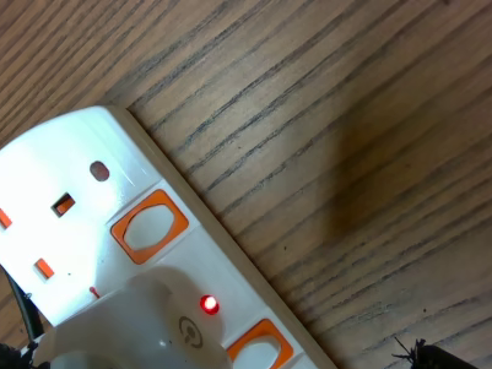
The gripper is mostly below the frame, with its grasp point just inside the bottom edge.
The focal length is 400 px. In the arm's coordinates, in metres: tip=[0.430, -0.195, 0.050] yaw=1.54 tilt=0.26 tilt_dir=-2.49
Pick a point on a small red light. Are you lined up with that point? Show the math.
Small red light: at (209, 305)
Where the gripper would land: (239, 304)
Offset right in the picture ≈ -0.010 m
Offset up in the picture ≈ 0.000 m
Picture right, in the arm's axes = (cos(yaw), sin(yaw)) = (cos(1.54), sin(1.54)) = (0.031, 1.000)
Picture up, in the arm's axes = (-sin(yaw), cos(yaw)) = (-1.000, 0.031)
Move = offset right × picture right + offset up × picture up = -0.010 × (0.031, 1.000) + 0.000 × (-1.000, 0.031) = (0.000, -0.010) m
Target = tip + move = (0.430, -0.195) + (0.000, -0.010) = (0.430, -0.205) m
Length of the move = √(0.000² + (-0.010)²) = 0.010 m
Lined up (within 0.02 m)? 0.010 < 0.02, so yes
